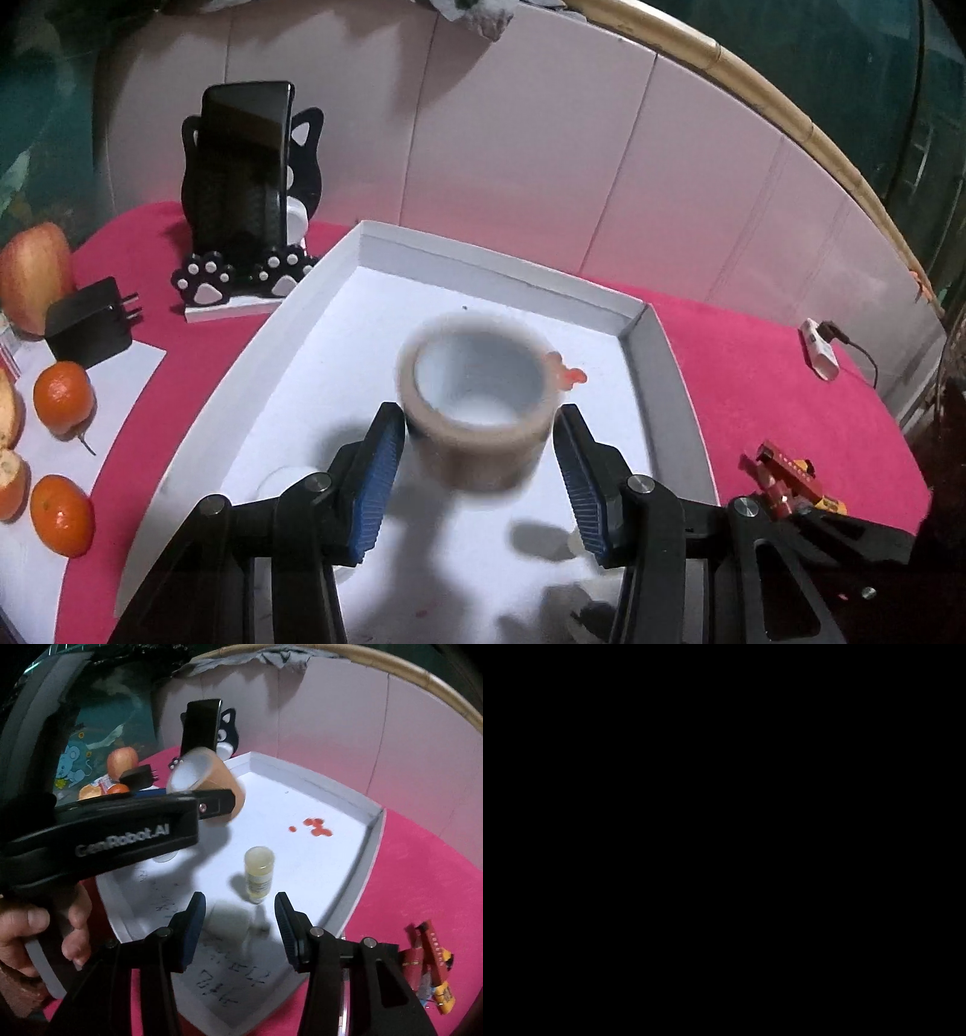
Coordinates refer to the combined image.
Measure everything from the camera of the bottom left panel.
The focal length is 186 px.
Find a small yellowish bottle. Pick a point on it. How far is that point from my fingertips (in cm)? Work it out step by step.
Where the fingertips would meet: at (241, 898), depth ≈ 12.9 cm
Small yellowish bottle: at (259, 874), depth ≈ 11.9 cm
Ahead = object depth − fingertip depth = 11.9 − 12.9 = -1.0 cm
Right of the fingertips ≈ 1.2 cm
Down from the fingertips ≈ -1.9 cm
Total distance = √(ahead² + right² + down²) = √((-1.0)² + 1.2² + (-1.9)²) = 2.5 cm
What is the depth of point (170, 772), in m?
0.360
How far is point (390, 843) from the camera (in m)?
0.203
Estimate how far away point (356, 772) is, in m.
0.270
